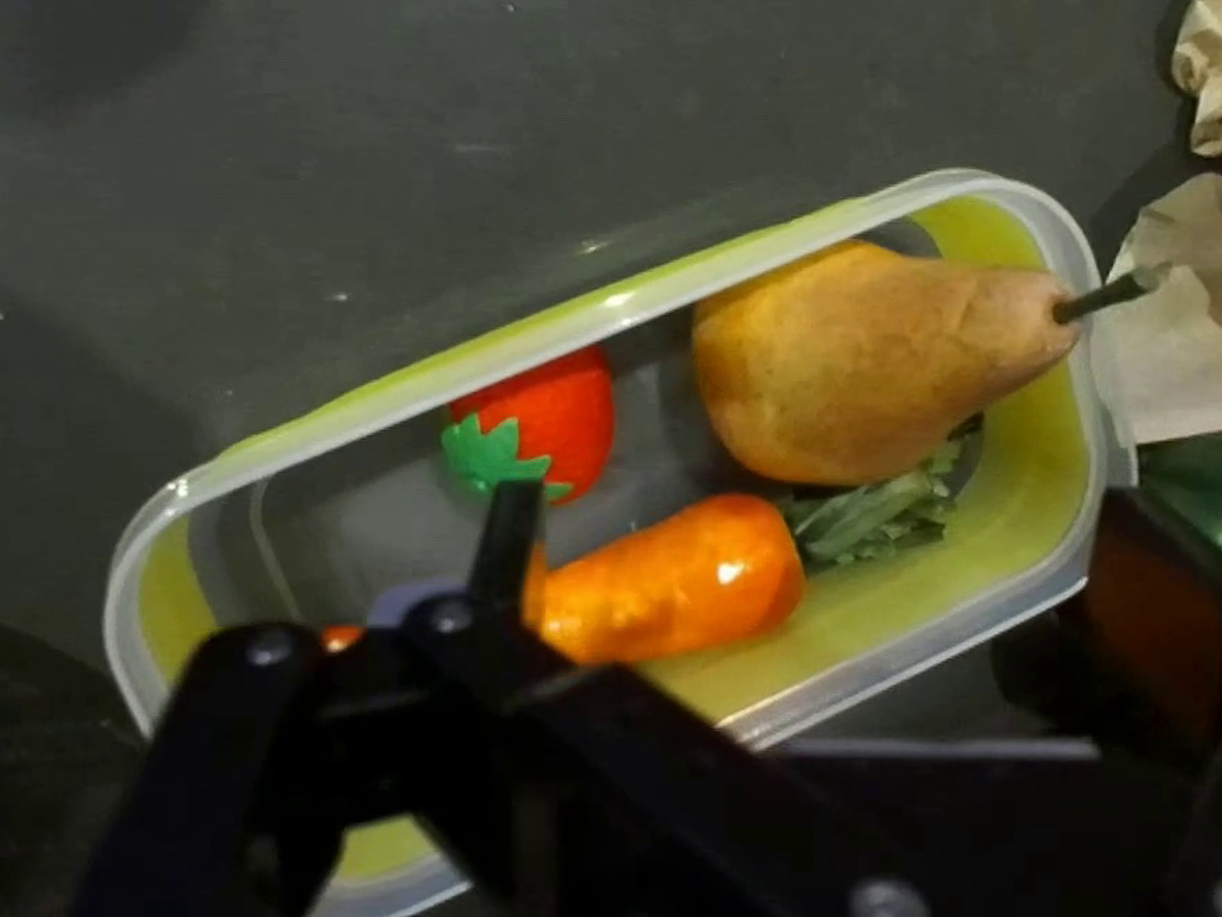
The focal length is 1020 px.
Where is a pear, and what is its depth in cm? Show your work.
Position in the image: (854, 349)
Opposite edges: (712, 423), (1059, 282)
Apparent span = sqrt((1059 - 712)^2 + (423 - 282)^2) = 375 px
Actual span ≈ 8.8 cm
Depth = focal length * actual span / apparent span = 1020 * 8.8 / 375 = 23.9 cm
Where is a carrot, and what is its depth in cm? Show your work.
Position in the image: (687, 586)
Opposite edges: (638, 532), (691, 649)
Apparent span = sqrt((691 - 638)^2 + (649 - 532)^2) = 128 px
Actual span ≈ 3.4 cm
Depth = focal length * actual span / apparent span = 1020 * 3.4 / 128 = 27.1 cm
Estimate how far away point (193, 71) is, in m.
0.252
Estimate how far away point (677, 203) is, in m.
0.288
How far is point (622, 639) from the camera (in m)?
0.263
